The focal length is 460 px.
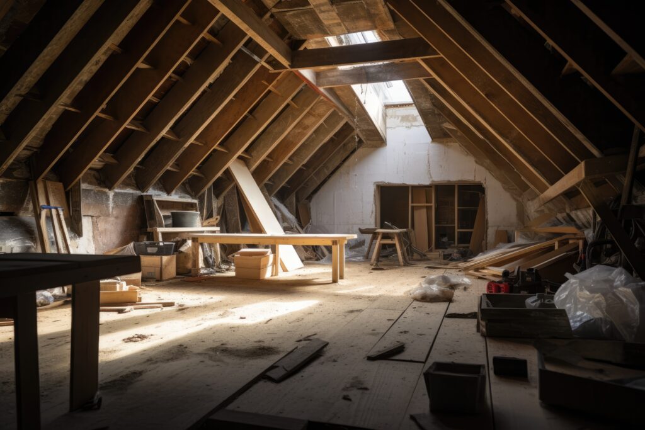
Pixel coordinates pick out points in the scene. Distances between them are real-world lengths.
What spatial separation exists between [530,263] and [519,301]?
2.38m

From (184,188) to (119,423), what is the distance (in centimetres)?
652

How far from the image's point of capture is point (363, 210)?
10961 millimetres

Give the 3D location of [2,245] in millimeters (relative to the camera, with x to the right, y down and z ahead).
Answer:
(-3446, 333, 4914)

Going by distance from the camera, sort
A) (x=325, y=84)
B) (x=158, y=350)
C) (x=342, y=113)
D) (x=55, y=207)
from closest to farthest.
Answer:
(x=158, y=350) → (x=55, y=207) → (x=325, y=84) → (x=342, y=113)

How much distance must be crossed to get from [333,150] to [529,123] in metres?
6.21

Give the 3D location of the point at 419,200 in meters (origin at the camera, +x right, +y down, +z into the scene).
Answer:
(2.45, -0.37, 11.57)

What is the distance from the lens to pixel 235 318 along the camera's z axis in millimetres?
3713

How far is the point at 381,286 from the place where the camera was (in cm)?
567

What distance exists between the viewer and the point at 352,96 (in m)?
7.70

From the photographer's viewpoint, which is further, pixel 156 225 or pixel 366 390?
pixel 156 225

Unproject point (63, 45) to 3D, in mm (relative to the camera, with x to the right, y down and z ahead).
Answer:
(-2408, -1580, 4234)

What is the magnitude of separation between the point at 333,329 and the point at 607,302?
1.75 metres

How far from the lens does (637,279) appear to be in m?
2.74

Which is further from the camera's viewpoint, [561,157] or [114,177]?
[114,177]

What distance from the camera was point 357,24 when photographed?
208 inches

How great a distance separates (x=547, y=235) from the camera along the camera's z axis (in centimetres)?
766

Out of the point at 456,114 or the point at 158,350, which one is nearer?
the point at 158,350

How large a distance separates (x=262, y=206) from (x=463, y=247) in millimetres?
5189

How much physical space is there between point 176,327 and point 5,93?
274 centimetres

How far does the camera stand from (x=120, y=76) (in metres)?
4.84

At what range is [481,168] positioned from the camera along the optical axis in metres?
10.3

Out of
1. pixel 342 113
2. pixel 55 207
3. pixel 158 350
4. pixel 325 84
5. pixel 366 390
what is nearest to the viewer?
pixel 366 390
